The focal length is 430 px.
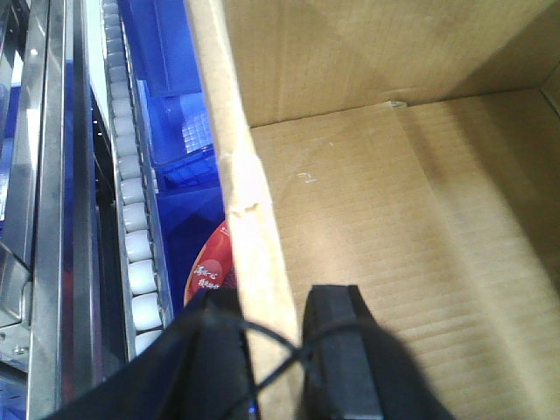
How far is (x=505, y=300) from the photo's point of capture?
11.93 inches

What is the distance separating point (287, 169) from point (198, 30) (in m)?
0.21

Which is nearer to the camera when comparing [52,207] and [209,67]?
[209,67]

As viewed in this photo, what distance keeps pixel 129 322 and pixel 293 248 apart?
21.9 centimetres

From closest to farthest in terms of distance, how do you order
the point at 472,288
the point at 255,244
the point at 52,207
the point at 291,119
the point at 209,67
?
the point at 255,244
the point at 209,67
the point at 472,288
the point at 291,119
the point at 52,207

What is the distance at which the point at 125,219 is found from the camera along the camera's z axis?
0.49 metres

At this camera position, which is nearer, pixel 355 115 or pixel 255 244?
pixel 255 244

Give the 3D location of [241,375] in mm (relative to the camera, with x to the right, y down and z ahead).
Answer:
(-6, 37, 87)

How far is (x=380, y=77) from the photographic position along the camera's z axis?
1.118 feet

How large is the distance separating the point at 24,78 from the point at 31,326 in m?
0.34

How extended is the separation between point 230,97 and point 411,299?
232mm

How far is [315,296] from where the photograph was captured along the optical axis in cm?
11.0

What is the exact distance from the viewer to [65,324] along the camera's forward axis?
1.271 ft

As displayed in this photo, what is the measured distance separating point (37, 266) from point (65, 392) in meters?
0.12

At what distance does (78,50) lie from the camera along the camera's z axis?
1.945 ft

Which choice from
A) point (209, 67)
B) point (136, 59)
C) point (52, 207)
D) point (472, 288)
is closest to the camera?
point (209, 67)

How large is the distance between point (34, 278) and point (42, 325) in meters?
0.05

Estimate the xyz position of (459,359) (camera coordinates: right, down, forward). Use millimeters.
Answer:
(126, 112, 285)

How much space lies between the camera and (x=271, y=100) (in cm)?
33.6

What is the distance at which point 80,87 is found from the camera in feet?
1.86

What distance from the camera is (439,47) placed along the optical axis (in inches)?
12.64

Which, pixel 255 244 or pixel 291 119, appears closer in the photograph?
pixel 255 244

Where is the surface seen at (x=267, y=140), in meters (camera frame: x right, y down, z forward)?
(-0.002, -0.042, 0.357)
